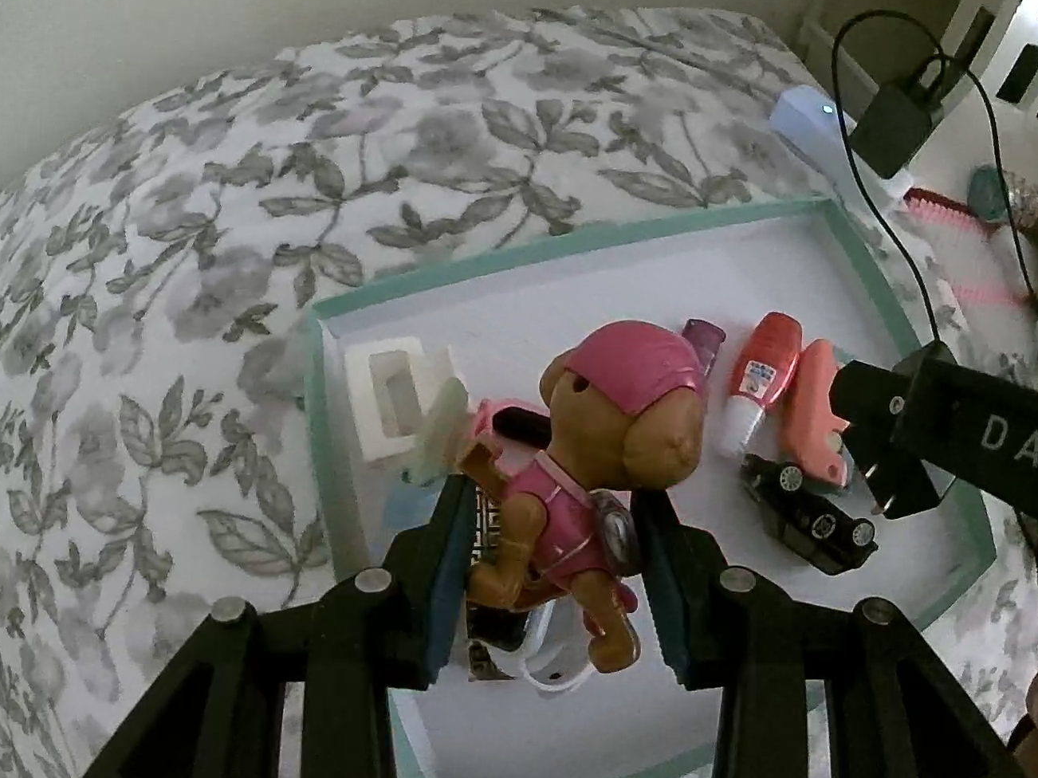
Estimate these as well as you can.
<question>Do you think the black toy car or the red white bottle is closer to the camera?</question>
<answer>The black toy car.</answer>
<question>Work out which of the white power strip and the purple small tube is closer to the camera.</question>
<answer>The purple small tube.</answer>
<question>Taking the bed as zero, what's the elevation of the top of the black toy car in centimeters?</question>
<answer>3.7 centimetres.</answer>
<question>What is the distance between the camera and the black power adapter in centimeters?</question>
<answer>22.1 centimetres.</answer>
